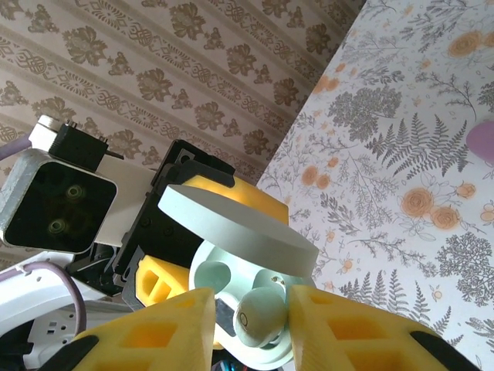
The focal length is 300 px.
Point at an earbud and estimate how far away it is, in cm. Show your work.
Location: (261, 313)
Edge pixels: (238, 337), (280, 296)
Apparent span = sqrt((280 - 238)^2 + (337 - 296)^2) = 59 px
Actual span ≈ 1.7 cm
Distance = focal length * actual span / apparent span = 300 * 1.7 / 59 = 8.6 cm
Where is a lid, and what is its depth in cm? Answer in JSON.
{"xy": [237, 228], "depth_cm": 8.0}
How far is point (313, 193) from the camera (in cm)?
55.5
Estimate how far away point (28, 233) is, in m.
0.137
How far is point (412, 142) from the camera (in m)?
0.433
